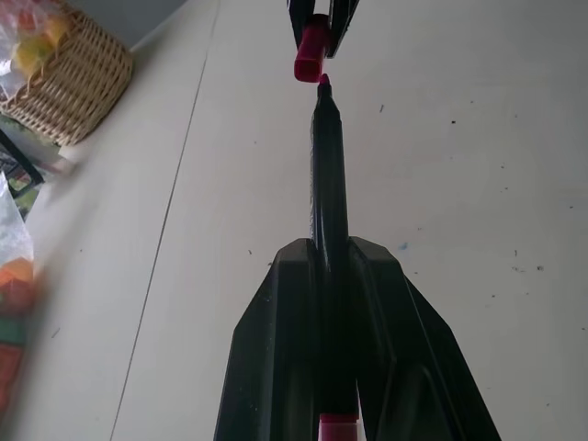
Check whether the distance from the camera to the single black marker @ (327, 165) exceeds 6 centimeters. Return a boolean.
true

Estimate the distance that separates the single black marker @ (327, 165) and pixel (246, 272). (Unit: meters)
0.114 meters

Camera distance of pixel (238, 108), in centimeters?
29.0 centimeters

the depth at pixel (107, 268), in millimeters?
298 millimeters

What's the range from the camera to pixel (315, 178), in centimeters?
9.9 centimeters

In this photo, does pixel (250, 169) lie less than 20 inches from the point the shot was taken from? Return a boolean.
true

